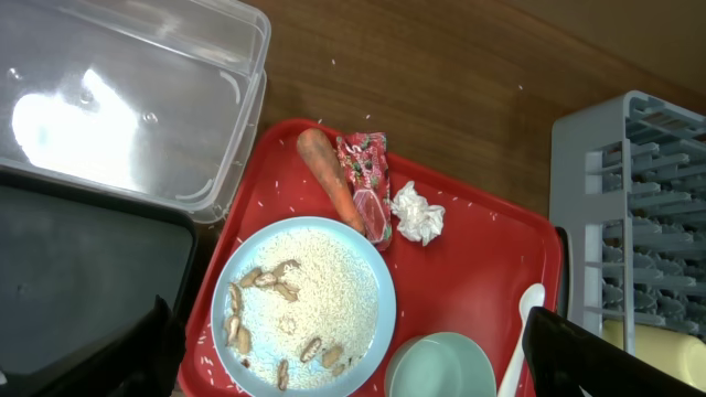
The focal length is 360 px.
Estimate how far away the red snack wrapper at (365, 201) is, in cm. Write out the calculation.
Actual size ≈ 12.0 cm
Opposite edges: (360, 133), (368, 240)
Apparent size = sqrt((368 - 360)^2 + (240 - 133)^2) = 107 px
Distance = focal length * actual size / apparent size = 360 * 12.0 / 107 = 40.4 cm
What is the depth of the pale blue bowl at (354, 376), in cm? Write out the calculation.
Actual size ≈ 18.3 cm
Opposite edges: (212, 307), (395, 307)
Apparent size = 395 - 212 = 183 px
Distance = focal length * actual size / apparent size = 360 * 18.3 / 183 = 36.0 cm
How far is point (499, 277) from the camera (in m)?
0.446
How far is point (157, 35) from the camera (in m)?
0.369
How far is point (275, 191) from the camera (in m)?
0.383
